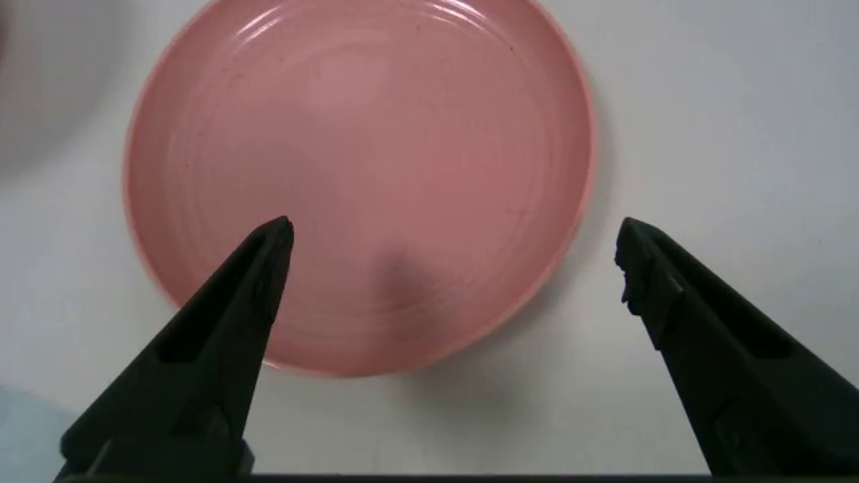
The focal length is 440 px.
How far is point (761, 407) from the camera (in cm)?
7.2
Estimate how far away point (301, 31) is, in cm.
18.5
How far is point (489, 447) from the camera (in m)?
0.141
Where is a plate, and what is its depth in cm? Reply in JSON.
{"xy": [359, 181], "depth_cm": 17.7}
